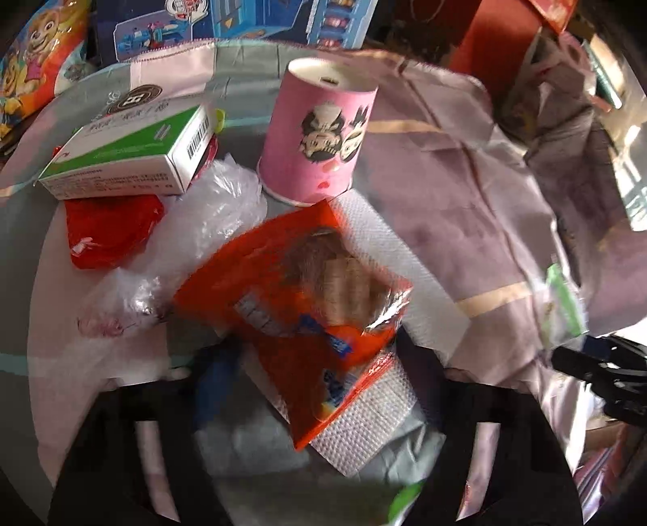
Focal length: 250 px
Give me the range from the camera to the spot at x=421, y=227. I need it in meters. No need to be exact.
0.19

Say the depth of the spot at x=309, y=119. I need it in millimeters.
116

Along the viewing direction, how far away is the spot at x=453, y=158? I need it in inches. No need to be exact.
9

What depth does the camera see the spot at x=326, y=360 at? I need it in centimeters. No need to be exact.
8

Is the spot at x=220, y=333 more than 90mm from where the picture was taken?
yes

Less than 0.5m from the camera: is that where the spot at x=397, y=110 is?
yes

